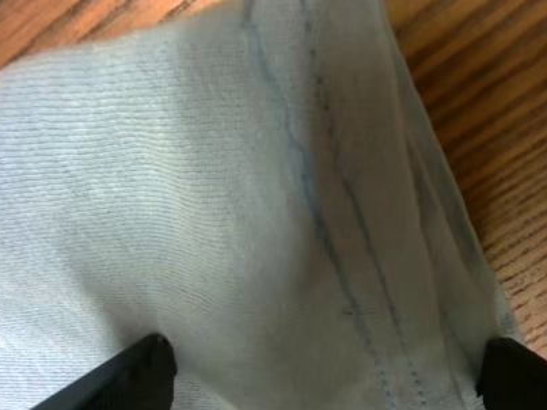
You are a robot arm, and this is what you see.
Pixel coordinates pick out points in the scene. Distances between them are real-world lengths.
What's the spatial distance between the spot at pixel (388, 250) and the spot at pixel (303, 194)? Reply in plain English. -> Taking depth into account, the spot at pixel (388, 250) and the spot at pixel (303, 194) are 0.8 inches apart.
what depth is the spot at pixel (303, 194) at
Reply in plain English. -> The range from the camera to the spot at pixel (303, 194) is 3.3 inches.
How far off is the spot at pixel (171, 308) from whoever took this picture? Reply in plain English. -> The camera sees the spot at pixel (171, 308) at a depth of 3.8 inches.
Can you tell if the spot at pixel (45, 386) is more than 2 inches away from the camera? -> Yes.
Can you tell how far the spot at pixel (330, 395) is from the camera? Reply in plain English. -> Looking through the camera, the spot at pixel (330, 395) is about 3.9 inches away.
